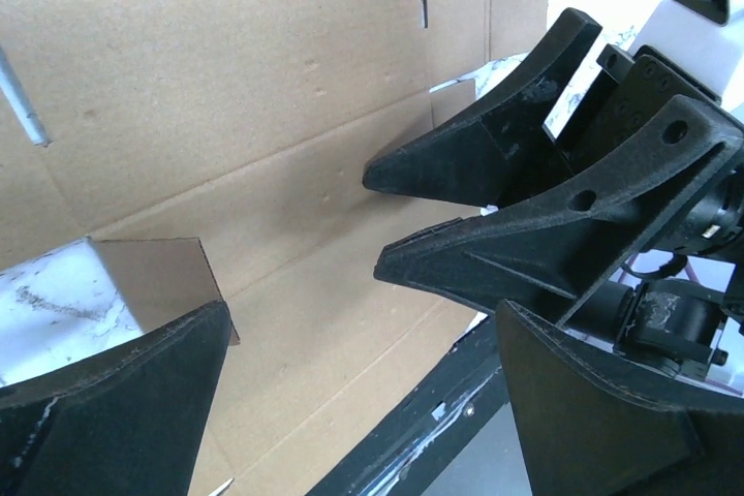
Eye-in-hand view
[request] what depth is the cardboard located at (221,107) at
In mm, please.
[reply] 161 mm
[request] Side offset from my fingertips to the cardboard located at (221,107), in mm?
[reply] left 50 mm
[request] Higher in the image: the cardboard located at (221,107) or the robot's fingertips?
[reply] the cardboard located at (221,107)
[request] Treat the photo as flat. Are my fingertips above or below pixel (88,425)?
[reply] above
